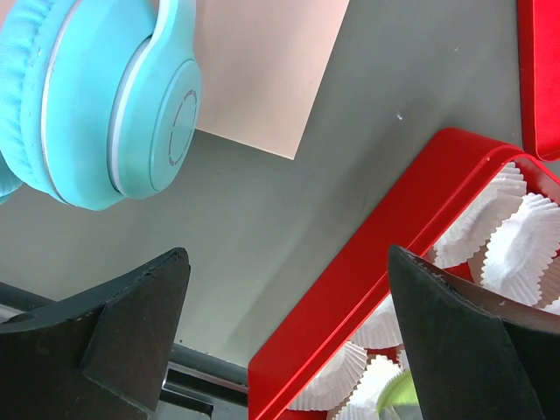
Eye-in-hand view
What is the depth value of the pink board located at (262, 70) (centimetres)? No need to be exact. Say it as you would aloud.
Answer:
eighteen centimetres
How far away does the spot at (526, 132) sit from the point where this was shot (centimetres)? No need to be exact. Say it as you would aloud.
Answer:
twenty-two centimetres
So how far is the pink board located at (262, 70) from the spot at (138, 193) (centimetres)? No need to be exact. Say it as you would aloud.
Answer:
ten centimetres
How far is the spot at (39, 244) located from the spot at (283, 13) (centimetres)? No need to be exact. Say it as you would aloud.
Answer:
twenty-one centimetres
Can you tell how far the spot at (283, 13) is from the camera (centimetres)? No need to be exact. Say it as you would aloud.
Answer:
seventeen centimetres
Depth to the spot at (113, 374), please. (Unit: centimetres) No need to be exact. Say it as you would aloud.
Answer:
nine centimetres
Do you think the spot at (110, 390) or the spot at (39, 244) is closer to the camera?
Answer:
the spot at (110, 390)
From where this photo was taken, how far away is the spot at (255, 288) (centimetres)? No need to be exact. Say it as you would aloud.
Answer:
twenty-five centimetres
